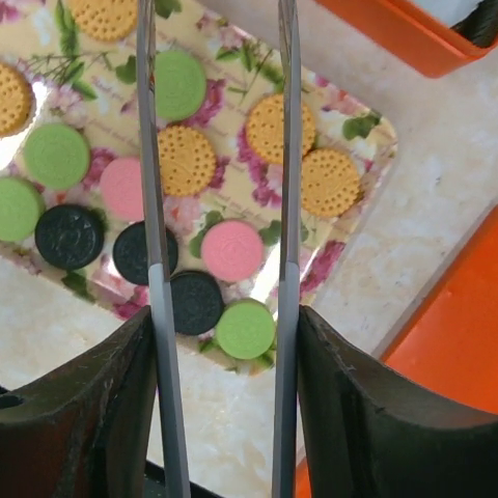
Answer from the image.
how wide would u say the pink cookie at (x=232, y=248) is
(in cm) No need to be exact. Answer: Something like 4 cm.
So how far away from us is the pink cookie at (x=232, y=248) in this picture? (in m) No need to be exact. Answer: About 0.32 m.
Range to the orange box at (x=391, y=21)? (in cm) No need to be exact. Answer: I'd estimate 28 cm.
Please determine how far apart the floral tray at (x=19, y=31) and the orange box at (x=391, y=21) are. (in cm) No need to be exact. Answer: I'd say 25 cm.
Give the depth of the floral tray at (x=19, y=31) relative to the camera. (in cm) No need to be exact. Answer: Roughly 30 cm.
